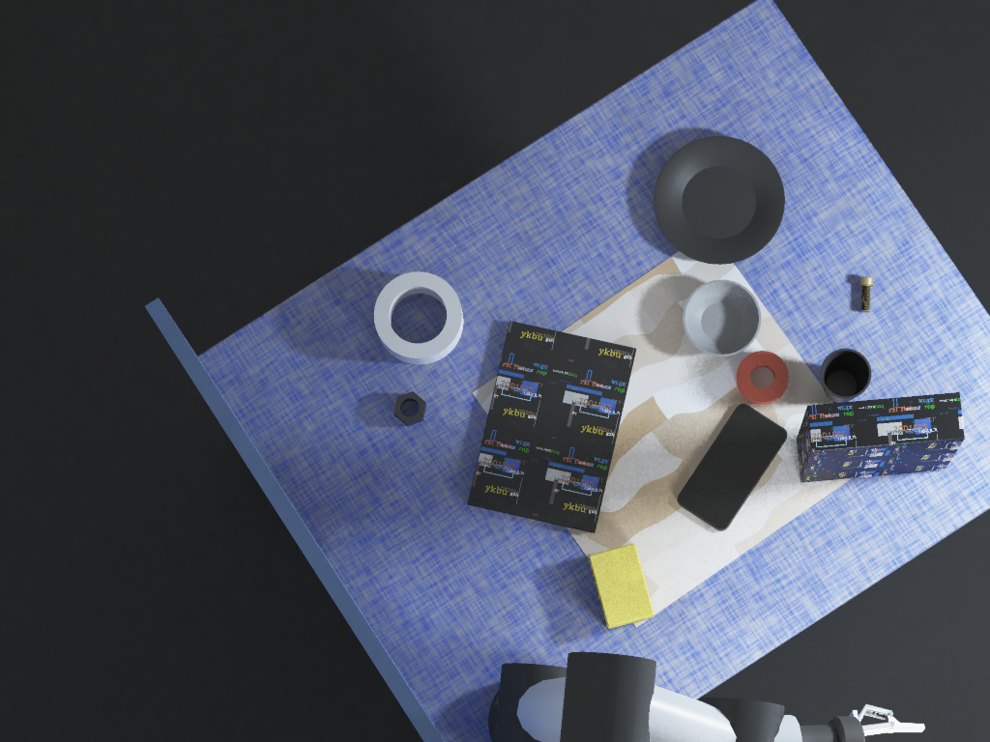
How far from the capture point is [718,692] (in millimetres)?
5425

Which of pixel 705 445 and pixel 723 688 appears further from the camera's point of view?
pixel 723 688

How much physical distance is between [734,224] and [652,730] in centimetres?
81.7

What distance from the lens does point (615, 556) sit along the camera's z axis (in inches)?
185.65

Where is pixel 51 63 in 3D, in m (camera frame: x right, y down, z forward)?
(-0.684, -0.475, 5.621)

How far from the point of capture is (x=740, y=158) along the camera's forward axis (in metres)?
4.823

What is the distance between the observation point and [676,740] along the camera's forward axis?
4317mm

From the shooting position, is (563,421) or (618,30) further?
(618,30)

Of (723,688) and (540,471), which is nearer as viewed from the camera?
(540,471)

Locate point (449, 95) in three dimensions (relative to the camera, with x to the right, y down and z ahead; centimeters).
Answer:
(-7.0, -42.4, 559.2)

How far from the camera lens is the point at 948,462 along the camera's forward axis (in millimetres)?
4682

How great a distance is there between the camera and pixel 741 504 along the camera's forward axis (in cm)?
474.8

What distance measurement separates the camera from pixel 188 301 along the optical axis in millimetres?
5551

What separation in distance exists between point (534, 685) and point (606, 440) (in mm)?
410

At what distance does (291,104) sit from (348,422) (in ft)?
3.095

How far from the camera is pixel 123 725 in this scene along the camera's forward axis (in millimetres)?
5446

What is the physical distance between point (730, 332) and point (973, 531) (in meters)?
0.829

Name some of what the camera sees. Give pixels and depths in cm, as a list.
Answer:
- bowl [721, 318]: 479.4 cm
- bolt [865, 293]: 478.4 cm
